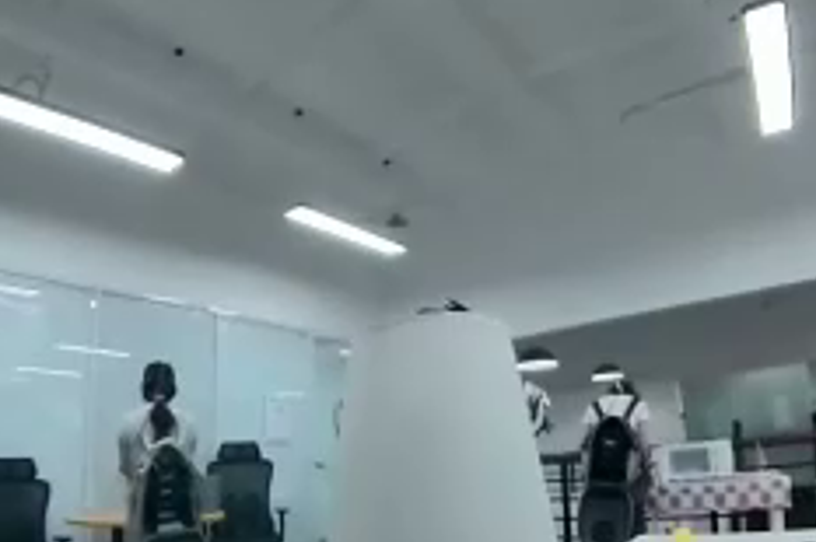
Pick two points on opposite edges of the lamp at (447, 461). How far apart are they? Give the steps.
True size ≈ 12.6 cm
Endpoints: (337, 461), (541, 461)
Apparent size = 541 − 337 = 204 px
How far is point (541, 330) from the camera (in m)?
4.891
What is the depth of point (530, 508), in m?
0.303
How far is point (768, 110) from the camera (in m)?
2.443
